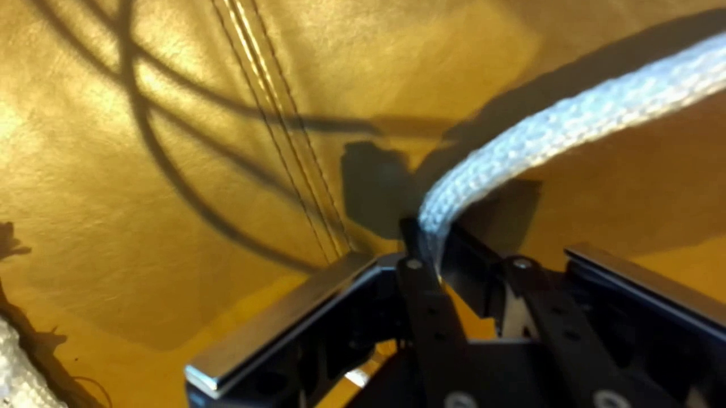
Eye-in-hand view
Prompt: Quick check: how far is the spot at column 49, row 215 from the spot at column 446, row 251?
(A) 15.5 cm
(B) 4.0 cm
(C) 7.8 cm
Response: (A)

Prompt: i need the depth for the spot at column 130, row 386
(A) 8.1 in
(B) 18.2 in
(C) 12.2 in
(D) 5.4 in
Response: (A)

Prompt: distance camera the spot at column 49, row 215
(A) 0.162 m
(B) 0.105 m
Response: (A)

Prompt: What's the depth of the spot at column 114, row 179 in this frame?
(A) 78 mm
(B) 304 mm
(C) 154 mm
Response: (C)

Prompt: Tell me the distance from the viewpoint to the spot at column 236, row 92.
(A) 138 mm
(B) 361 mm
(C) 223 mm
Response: (A)

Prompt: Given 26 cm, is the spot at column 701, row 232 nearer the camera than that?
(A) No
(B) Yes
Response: (B)

